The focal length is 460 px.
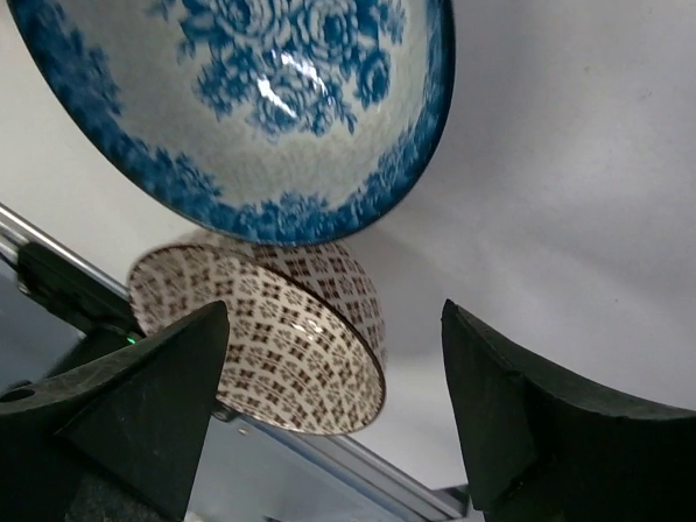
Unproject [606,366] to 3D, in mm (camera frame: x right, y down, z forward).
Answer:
(120, 49, 211)

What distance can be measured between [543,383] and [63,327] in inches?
17.22

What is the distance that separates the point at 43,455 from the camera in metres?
0.061

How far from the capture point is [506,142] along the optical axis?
0.158 metres

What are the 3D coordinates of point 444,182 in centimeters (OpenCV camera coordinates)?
(3.7, -3.0, 17.6)

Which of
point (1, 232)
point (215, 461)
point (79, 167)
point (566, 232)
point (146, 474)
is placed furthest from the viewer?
point (215, 461)

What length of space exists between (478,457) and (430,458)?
0.820 ft

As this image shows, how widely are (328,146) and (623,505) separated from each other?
129 millimetres

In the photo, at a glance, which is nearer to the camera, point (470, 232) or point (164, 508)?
point (164, 508)

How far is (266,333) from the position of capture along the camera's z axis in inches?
9.61

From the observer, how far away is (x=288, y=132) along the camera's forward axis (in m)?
0.162

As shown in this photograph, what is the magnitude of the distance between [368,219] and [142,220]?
183 millimetres

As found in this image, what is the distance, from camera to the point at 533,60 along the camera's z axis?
0.137m

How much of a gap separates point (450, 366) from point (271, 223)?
7.1 centimetres

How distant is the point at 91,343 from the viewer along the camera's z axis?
314 mm

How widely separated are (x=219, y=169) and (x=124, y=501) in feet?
0.348

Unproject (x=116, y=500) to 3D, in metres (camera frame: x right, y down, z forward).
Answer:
(-0.041, 0.042, 0.080)

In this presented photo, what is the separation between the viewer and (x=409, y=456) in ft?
1.119

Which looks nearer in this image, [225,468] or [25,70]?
[25,70]

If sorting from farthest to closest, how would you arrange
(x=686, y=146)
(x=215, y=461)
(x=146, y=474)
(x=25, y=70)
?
1. (x=215, y=461)
2. (x=25, y=70)
3. (x=686, y=146)
4. (x=146, y=474)

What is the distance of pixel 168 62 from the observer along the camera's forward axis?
5.96 inches

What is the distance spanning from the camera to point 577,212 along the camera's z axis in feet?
0.543

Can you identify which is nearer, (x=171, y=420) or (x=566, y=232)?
(x=171, y=420)
